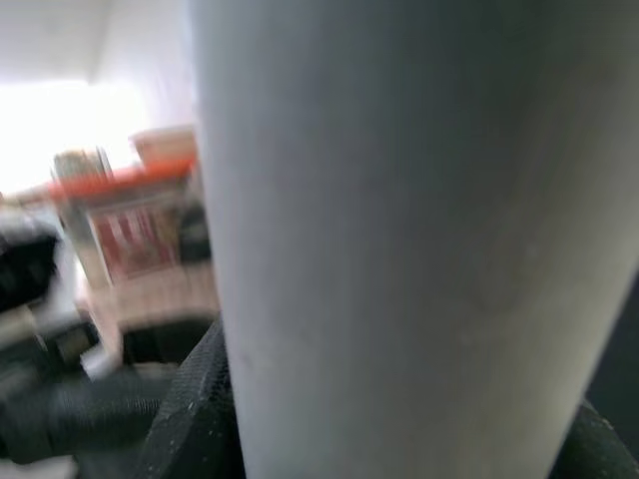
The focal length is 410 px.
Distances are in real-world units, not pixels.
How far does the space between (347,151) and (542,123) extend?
0.019 m

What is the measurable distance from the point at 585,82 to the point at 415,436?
0.154 ft

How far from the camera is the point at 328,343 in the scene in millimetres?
52

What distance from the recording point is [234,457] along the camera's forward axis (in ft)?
0.206

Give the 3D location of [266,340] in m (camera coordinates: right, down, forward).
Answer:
(-0.008, 0.015, 0.057)

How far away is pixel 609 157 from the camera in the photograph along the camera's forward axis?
0.141 feet

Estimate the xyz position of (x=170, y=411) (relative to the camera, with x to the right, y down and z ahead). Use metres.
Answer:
(-0.024, 0.028, 0.064)

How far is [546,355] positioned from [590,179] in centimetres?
2.4

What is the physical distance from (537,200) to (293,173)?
26mm

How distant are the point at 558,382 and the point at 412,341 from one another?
2.5cm

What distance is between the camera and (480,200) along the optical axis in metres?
0.042

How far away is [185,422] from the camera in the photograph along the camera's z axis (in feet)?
0.204

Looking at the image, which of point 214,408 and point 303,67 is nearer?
point 303,67

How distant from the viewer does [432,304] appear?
4.6cm

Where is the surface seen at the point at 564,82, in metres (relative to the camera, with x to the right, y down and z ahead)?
(0.024, -0.015, 0.039)

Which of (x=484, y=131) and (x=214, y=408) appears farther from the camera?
(x=214, y=408)

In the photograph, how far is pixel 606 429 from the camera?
6.6 centimetres

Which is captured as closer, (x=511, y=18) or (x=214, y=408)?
(x=511, y=18)

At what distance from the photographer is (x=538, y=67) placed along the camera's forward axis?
3.8 cm

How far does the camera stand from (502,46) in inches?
1.47

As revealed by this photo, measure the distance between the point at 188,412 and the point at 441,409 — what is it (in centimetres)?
3.8
